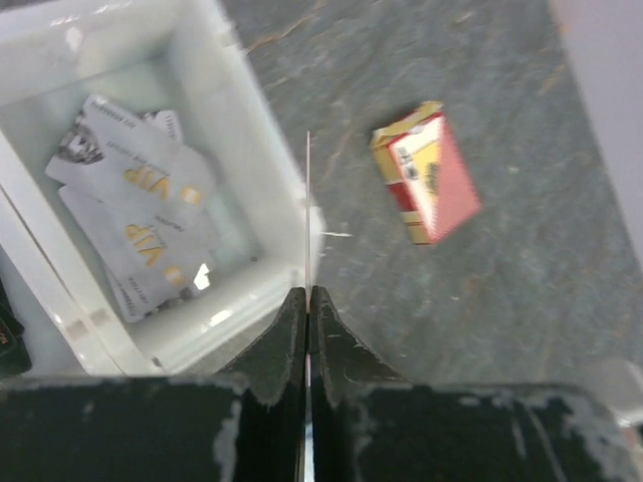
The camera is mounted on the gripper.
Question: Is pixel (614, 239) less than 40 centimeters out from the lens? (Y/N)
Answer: N

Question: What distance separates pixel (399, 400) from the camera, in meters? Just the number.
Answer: 0.03

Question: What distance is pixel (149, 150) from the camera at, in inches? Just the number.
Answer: 10

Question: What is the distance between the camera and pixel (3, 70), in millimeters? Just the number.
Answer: 189

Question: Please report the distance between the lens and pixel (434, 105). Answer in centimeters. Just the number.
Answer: 35

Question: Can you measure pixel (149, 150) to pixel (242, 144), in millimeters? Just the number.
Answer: 62

